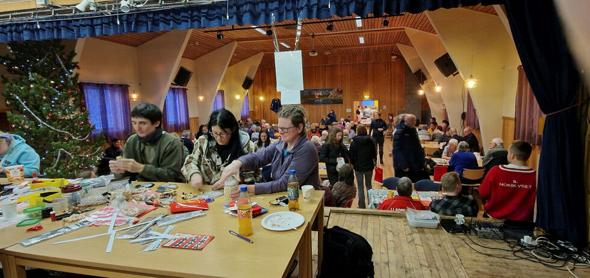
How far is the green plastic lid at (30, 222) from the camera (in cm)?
163.9
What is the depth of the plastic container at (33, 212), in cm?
173.3
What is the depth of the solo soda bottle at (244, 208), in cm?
141.4
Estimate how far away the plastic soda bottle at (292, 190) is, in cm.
167.9
